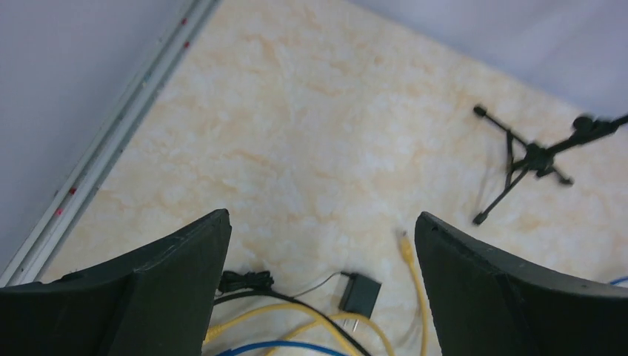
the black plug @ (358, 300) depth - 37.6 centimeters
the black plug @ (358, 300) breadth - 3.8 centimeters
